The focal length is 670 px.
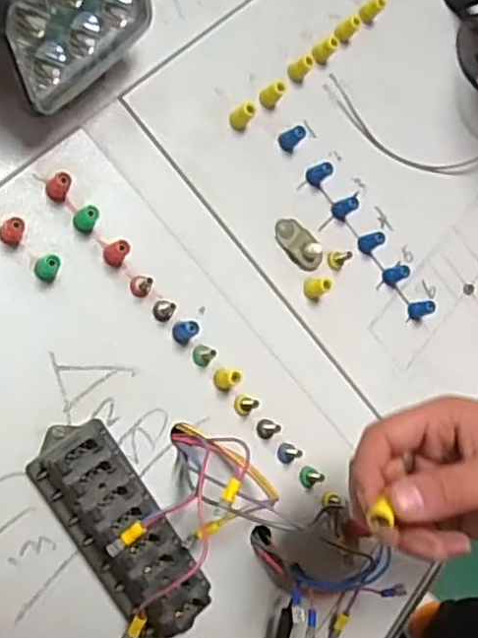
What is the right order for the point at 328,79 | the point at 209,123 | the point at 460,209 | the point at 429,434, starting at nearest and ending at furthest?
the point at 429,434 < the point at 209,123 < the point at 328,79 < the point at 460,209

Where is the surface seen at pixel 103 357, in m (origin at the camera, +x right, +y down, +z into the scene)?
(-0.086, 0.026, 0.427)

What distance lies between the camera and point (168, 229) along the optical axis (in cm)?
45.9

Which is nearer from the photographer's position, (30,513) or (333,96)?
(30,513)

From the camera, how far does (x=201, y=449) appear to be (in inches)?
17.25

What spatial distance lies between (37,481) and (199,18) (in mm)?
341

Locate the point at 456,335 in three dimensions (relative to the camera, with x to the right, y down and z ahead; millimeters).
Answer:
(190, 16, 591)

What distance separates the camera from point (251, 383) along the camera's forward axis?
1.545ft

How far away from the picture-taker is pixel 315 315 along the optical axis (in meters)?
0.50

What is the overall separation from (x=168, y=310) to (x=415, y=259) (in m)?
0.23

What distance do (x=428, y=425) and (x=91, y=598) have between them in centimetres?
22.5

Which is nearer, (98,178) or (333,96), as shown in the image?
(98,178)

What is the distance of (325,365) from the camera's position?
1.647 feet

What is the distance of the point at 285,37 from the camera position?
0.53 meters

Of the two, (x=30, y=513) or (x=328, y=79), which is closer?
(x=30, y=513)

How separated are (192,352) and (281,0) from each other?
0.29m

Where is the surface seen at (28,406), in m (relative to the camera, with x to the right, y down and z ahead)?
(-0.127, 0.054, 0.402)

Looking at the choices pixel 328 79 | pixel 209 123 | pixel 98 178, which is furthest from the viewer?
pixel 328 79

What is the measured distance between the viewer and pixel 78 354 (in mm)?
420

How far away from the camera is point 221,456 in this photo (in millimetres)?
440

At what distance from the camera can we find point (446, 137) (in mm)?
599

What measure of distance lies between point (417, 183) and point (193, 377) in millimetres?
271

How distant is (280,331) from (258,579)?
0.18 metres
